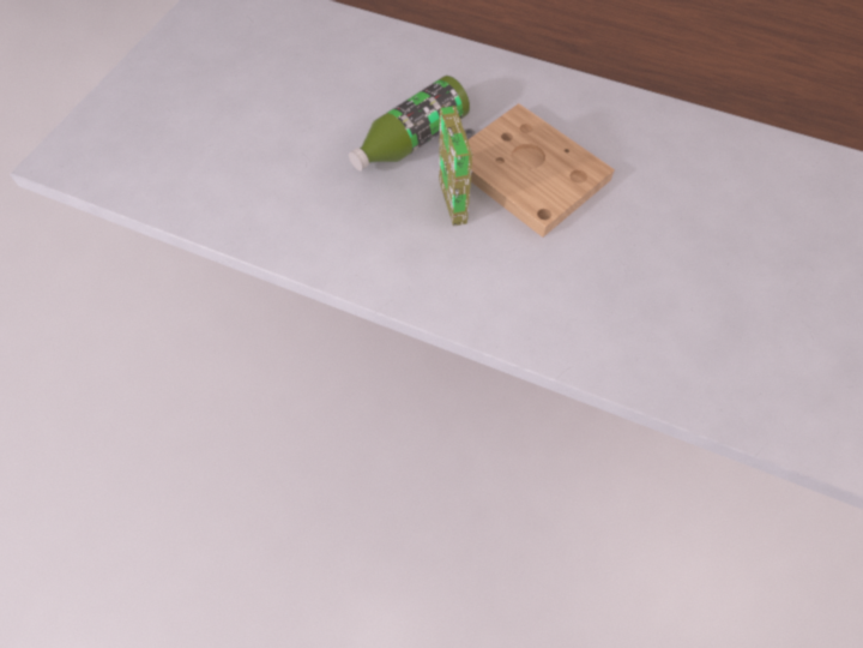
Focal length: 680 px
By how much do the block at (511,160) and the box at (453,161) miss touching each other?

1.5 centimetres

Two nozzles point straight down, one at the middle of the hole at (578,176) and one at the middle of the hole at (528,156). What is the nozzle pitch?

8.0 centimetres

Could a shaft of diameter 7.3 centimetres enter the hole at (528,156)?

No

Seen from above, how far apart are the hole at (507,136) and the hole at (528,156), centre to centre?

4.9 centimetres

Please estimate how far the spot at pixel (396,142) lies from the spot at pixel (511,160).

17.1 centimetres

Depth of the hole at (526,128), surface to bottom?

0.8 centimetres

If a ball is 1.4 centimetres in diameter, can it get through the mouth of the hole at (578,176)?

Yes

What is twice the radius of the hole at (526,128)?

2.0 centimetres

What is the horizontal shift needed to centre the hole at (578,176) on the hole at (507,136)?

12.6 centimetres

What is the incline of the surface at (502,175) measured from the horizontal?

0°

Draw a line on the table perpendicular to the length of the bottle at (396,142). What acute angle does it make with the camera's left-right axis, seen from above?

47°

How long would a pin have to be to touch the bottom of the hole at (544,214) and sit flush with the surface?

2.2 centimetres

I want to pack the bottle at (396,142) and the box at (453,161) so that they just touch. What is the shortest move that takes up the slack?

5.2 centimetres

